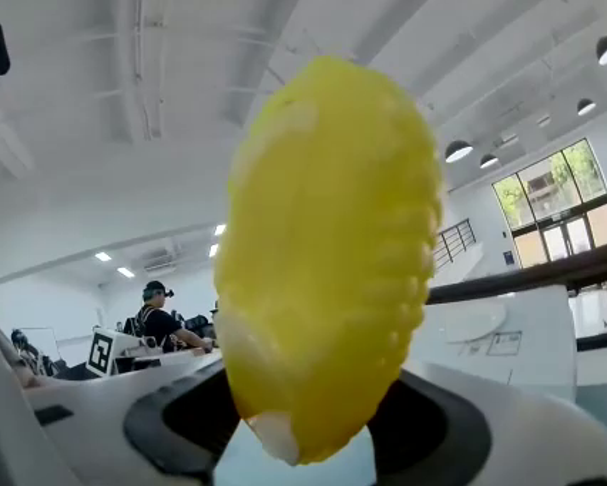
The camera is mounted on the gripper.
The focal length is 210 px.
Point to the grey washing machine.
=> No grey washing machine in view, so I can't say.
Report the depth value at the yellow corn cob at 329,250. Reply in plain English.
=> The yellow corn cob at 329,250 lies at roughly 58mm from the camera.
